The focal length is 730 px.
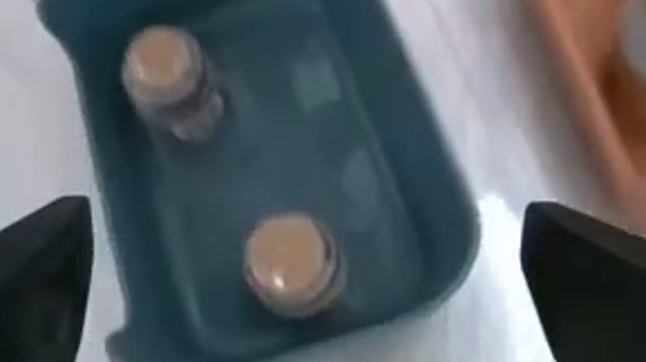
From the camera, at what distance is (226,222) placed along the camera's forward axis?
355mm

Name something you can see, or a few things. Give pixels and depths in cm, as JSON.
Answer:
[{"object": "blue bin", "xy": [390, 235], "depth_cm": 34.4}]

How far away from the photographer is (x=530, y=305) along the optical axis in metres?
0.335

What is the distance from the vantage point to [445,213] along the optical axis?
0.285 meters

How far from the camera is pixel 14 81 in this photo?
1.296 ft

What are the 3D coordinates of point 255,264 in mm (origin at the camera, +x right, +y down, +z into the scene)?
(-27, 32, 287)

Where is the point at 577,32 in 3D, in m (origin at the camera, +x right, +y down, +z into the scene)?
(0.124, -0.074, 0.366)

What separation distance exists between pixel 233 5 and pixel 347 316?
0.566 feet

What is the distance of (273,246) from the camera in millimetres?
287

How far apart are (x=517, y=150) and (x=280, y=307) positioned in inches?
5.59

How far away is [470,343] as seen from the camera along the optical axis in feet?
1.092

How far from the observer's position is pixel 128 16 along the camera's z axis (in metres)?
0.362

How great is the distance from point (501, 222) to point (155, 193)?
16.7 centimetres

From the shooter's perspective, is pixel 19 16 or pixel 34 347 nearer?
pixel 34 347

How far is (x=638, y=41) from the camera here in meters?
0.293

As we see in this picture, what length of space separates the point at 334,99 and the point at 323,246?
108 mm

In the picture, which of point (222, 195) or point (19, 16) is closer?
point (222, 195)

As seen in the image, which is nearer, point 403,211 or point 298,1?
point 403,211
